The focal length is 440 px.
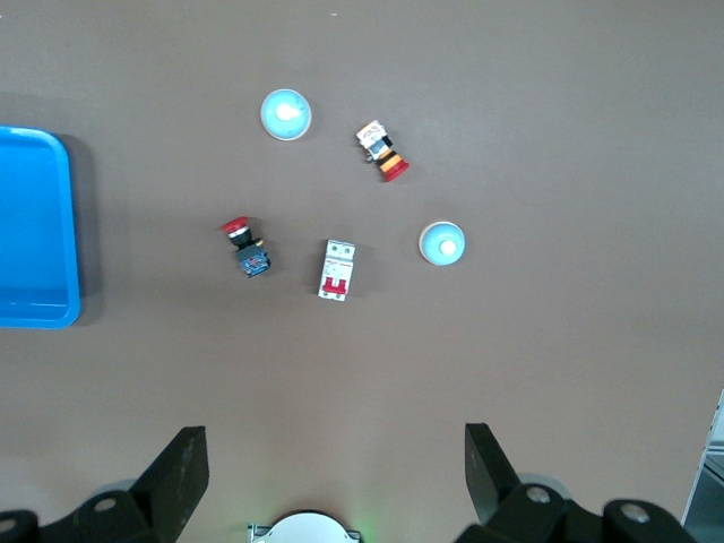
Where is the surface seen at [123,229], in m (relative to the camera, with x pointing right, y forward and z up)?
(-0.332, 0.599, 0.061)

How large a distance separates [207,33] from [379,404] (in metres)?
0.572

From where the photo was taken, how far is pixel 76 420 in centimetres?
66.4

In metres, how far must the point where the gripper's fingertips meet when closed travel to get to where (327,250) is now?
0.434

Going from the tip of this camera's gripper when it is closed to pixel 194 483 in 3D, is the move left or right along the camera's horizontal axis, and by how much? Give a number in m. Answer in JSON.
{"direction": "left", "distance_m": 0.043}

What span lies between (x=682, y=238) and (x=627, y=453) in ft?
1.220

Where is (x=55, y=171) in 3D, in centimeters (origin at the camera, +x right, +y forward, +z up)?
(-40.7, 57.2, 13.4)

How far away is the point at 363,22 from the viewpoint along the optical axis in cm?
55.4

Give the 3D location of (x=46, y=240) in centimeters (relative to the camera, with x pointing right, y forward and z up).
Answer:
(-43.5, 59.4, 4.5)

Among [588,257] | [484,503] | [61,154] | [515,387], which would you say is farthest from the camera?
[515,387]

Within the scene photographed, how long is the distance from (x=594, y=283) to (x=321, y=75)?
49.6 cm

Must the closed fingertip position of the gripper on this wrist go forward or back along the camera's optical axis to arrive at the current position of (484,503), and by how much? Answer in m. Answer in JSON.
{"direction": "back", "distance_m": 0.039}

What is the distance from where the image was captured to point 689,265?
26.08 inches

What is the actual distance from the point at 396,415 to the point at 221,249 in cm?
37.1

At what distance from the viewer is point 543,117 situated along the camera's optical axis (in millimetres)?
596

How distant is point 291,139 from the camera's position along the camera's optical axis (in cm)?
58.3

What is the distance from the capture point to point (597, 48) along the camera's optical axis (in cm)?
57.8

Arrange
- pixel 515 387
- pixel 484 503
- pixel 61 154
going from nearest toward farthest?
pixel 484 503 → pixel 61 154 → pixel 515 387

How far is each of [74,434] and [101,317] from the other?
20.4 cm

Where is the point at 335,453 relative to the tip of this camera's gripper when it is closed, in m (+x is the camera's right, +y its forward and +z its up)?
(-0.037, 0.542, -0.231)

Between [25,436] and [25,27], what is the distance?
1.890ft

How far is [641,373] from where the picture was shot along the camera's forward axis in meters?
0.704

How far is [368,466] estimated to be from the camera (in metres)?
0.715

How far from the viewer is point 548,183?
0.619m

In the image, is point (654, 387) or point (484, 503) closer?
point (484, 503)

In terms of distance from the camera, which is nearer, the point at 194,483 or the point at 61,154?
the point at 194,483

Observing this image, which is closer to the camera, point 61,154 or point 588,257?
point 61,154
